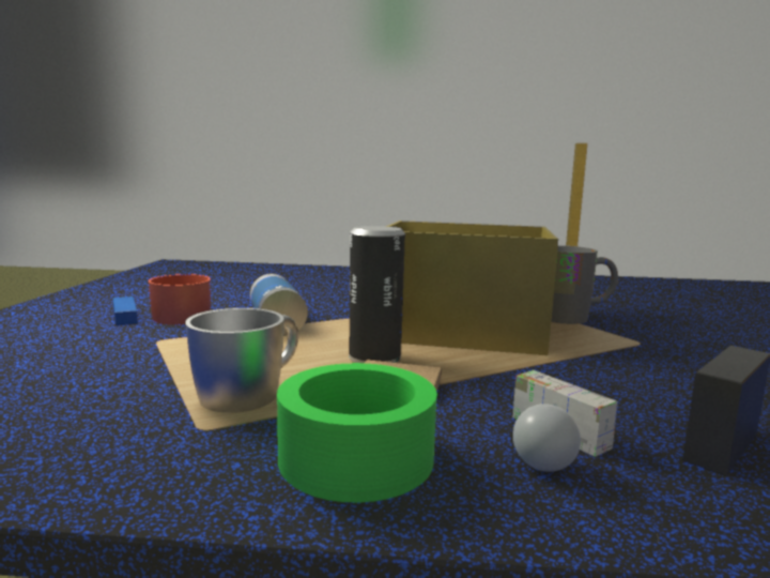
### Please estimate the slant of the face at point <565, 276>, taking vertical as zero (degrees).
1

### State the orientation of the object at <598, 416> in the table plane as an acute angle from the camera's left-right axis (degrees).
54

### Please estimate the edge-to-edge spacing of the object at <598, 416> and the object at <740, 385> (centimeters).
4.4

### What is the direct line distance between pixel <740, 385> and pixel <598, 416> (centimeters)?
8.6

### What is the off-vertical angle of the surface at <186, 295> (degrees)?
1

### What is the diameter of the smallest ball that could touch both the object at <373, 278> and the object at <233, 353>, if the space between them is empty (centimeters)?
5.6

